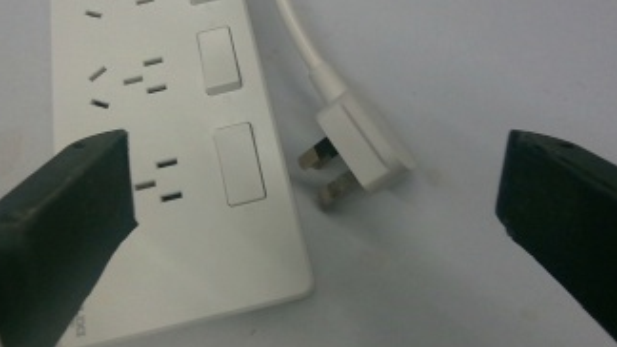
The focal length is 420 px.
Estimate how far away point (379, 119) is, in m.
0.166
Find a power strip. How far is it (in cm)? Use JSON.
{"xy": [157, 69], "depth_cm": 16.8}
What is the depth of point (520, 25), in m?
0.191
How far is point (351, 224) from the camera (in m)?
0.165
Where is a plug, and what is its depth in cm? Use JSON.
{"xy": [364, 142], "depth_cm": 14.1}
